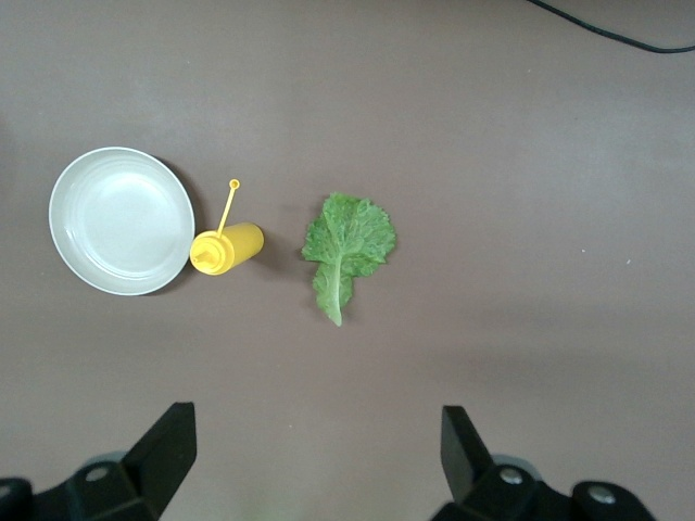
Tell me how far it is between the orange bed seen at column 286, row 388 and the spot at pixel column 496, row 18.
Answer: I can't see the orange bed here.
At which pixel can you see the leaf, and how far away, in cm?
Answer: column 348, row 251, 55.9 centimeters
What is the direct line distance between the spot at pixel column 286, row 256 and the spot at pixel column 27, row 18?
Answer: 45.4 centimeters.
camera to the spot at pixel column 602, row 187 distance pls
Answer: 55.9 centimeters.
